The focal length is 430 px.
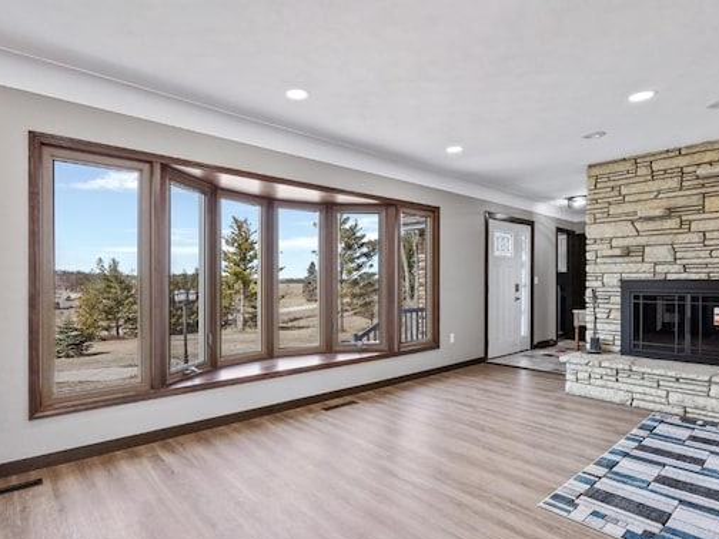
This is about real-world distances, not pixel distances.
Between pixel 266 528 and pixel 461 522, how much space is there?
3.14 feet

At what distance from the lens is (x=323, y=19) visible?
219cm

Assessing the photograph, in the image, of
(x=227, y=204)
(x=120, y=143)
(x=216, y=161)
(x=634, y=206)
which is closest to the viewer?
(x=120, y=143)

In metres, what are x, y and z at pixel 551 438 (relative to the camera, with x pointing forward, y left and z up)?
(3.27, -1.43, -1.28)

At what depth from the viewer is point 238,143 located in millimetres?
3555

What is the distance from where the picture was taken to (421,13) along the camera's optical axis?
217 cm

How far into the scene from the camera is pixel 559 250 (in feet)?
26.5

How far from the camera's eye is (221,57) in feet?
8.31

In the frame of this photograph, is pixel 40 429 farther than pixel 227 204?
No

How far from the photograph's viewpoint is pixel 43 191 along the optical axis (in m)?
2.62

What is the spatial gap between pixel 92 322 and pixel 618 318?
513cm

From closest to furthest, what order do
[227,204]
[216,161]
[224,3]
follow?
[224,3]
[216,161]
[227,204]

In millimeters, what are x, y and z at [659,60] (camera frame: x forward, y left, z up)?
(2737, -1794, 1253)

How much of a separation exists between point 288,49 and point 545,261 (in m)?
6.33

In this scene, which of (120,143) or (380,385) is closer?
(120,143)

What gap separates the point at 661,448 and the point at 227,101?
4011 millimetres

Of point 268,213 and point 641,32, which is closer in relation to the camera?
point 641,32

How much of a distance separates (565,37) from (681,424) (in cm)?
321

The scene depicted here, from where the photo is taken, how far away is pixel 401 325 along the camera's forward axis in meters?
5.20

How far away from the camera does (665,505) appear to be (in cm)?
233

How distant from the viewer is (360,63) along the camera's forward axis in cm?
265

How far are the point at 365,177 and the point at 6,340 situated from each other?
11.3ft

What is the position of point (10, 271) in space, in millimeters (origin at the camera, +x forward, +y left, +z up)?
(2440, 2124, -14)
